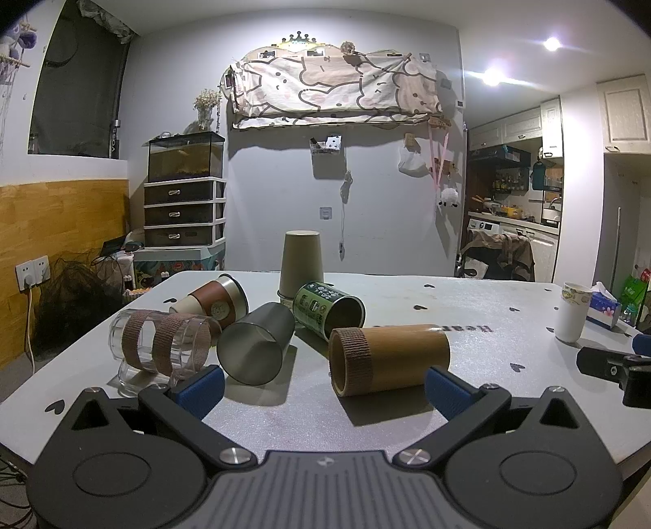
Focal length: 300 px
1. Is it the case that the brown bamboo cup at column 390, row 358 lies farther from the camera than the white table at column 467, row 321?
No
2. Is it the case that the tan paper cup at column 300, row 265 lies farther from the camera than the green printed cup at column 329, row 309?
Yes
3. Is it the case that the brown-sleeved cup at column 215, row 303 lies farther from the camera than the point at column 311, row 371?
Yes
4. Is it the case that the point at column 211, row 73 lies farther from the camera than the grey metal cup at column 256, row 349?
Yes
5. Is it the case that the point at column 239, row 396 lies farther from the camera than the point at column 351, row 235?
No
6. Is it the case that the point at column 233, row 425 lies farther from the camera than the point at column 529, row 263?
No
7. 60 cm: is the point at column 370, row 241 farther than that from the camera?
Yes
